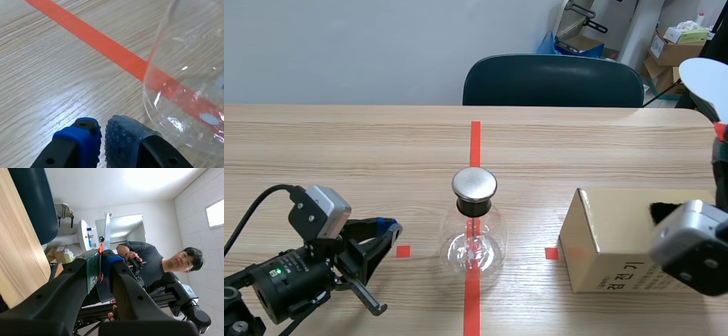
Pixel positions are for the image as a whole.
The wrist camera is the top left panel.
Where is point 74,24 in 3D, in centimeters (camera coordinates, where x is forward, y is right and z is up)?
(28.0, -3.6, 5.5)

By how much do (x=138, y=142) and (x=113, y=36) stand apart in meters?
0.18

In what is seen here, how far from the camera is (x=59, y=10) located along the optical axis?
0.971 ft

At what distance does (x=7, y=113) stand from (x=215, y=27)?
0.14 metres

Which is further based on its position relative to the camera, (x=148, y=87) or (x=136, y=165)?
(x=148, y=87)

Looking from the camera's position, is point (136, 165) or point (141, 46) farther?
point (141, 46)

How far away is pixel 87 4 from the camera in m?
0.31

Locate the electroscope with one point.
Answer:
[212, 67]

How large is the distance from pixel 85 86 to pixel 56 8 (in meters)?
0.11

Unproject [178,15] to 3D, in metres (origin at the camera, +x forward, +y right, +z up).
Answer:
(0.154, 0.032, 0.033)

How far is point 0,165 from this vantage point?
0.17 metres

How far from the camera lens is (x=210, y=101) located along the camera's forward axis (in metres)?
0.22

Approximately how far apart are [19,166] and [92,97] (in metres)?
0.07

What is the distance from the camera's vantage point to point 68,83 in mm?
224

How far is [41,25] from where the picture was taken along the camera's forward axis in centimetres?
27.7

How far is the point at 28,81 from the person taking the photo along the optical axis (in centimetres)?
22.4

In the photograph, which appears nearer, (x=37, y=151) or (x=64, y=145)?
(x=64, y=145)

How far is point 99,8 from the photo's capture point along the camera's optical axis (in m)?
0.30
